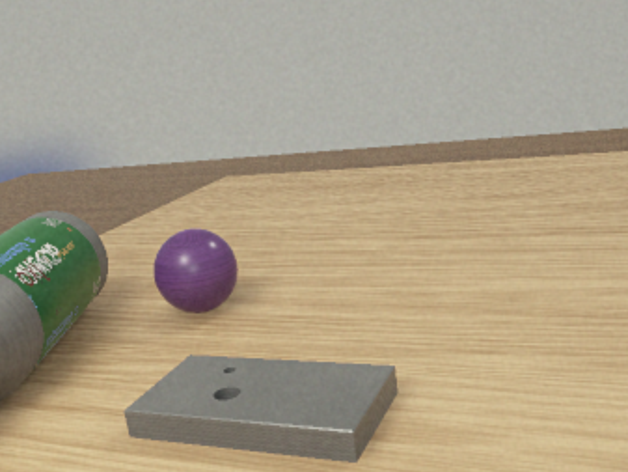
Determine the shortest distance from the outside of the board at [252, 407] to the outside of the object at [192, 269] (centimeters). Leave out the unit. 6
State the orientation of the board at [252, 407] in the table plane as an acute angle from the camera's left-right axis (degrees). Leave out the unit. 21
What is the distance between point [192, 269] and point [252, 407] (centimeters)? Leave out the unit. 12
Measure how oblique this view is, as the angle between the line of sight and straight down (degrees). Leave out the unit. 75
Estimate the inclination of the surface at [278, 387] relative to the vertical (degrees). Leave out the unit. 90
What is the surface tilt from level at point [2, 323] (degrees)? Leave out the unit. 70
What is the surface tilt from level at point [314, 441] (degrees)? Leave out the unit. 90
